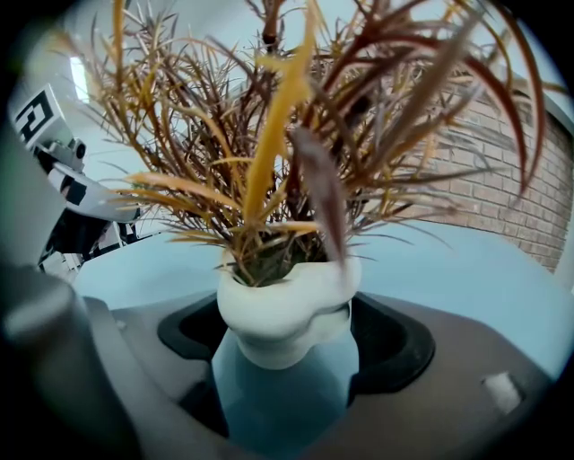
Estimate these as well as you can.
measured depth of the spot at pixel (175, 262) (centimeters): 21
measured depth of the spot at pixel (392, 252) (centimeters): 21
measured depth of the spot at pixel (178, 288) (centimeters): 15
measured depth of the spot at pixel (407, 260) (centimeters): 18
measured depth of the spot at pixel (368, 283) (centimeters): 15
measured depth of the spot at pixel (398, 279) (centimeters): 15
